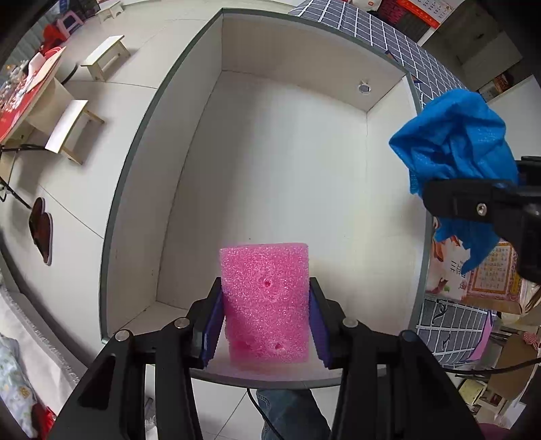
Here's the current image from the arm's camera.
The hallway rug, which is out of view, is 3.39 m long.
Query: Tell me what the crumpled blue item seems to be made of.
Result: Thin plastic or fabric
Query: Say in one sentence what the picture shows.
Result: The picture shows a pink object held by dark gripper fingers above an open white container, with a crumpled blue item off to the right.
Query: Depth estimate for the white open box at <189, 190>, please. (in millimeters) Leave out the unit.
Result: 198
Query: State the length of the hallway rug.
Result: The hallway rug is 3.39 m long.
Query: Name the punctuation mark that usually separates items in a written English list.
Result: A comma usually separates items in a written English list.
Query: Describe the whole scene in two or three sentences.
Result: A dark gripper holds a bright pink, textured object over a large, empty white container with a grey rim. On the right, another dark gripper-like part is next to a crumpled blue item. Around the container are a pale tiled floor, small wooden-legged stools and a dark cloth with a white grid pattern.
